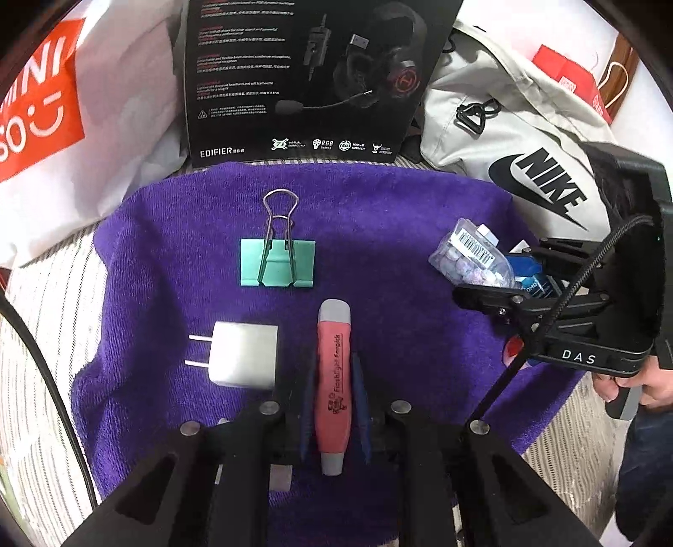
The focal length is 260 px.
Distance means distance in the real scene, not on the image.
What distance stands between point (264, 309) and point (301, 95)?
168mm

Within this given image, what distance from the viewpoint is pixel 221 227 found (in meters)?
0.146

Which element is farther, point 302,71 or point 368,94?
point 368,94

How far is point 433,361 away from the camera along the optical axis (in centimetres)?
14.1

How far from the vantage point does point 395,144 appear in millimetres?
230

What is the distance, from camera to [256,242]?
13.0cm

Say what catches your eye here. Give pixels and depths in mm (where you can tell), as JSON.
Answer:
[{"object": "Edifier headset box", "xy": [303, 80], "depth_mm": 149}, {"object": "green binder clip", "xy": [277, 263], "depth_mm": 137}, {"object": "white plug adapter", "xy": [244, 356], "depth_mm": 98}, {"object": "Miniso bag", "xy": [75, 105]}, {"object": "purple towel", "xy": [168, 236], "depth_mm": 129}, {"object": "pink flashlight earpick", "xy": [333, 381], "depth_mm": 113}]

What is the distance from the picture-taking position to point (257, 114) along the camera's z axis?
0.165 m

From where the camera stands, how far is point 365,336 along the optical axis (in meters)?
0.141

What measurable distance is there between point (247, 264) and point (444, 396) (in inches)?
5.29

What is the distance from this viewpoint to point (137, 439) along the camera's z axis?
0.220 feet

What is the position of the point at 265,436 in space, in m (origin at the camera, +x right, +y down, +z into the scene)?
(-0.020, 0.043, 0.067)

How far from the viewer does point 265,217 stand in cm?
16.0

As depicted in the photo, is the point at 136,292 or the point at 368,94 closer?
the point at 136,292

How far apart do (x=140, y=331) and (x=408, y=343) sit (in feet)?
0.462

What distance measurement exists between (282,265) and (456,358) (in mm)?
119

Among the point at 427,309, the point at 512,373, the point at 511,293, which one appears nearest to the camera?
the point at 512,373

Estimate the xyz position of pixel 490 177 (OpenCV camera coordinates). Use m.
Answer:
(0.166, -0.121, 0.217)
